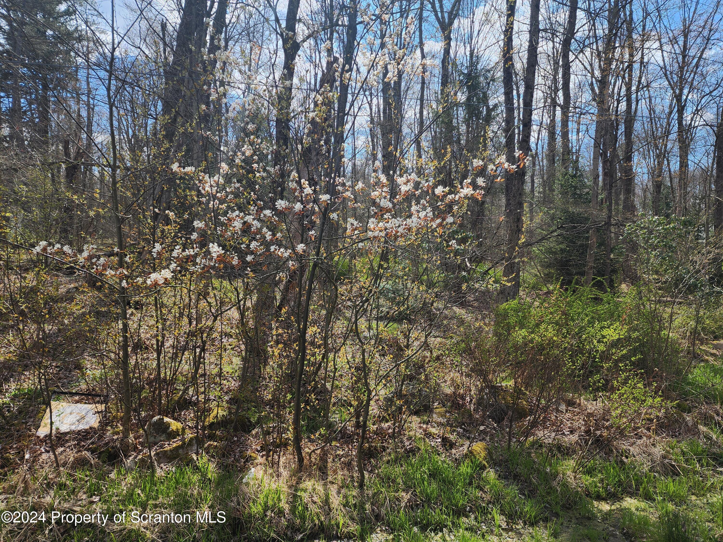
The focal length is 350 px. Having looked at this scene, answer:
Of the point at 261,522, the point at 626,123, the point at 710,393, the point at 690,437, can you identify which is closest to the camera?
the point at 261,522

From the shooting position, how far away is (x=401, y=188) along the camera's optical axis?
3.30 m

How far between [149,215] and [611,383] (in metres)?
5.76

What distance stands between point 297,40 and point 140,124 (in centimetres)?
212

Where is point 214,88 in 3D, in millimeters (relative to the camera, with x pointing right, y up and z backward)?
(-1527, 1900, -3662)

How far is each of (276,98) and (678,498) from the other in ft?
16.3

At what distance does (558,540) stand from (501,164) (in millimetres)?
3277

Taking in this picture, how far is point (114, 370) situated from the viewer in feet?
11.9

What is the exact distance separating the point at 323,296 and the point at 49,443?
9.14 feet

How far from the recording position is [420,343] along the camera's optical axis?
380 cm

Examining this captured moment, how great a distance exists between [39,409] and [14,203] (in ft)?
12.3

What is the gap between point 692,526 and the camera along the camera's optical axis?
255 cm

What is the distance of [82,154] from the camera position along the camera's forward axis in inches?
245

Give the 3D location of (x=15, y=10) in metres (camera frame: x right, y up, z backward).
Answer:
(-3.35, 2.53, -3.41)

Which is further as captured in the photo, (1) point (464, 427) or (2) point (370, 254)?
(1) point (464, 427)

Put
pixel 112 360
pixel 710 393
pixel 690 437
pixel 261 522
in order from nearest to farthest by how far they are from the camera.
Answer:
1. pixel 261 522
2. pixel 112 360
3. pixel 690 437
4. pixel 710 393

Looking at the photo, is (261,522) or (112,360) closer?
(261,522)

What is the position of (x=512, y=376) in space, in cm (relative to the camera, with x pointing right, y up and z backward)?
(188, -132, -439)

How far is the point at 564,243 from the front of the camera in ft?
28.7

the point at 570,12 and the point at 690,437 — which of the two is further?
the point at 570,12

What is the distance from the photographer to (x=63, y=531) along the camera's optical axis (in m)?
2.53

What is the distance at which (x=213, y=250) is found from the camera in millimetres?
3061

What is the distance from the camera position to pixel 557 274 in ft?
29.1
